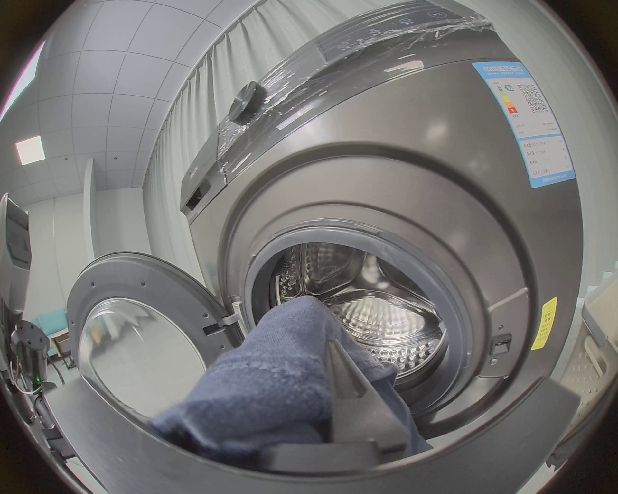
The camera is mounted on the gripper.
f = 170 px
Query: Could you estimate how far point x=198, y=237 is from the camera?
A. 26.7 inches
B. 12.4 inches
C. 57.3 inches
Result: B.
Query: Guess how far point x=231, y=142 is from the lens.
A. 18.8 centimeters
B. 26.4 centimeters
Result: A.
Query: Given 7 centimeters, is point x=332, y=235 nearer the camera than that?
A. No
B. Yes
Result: A.
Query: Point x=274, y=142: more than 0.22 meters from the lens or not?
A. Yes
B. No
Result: B.
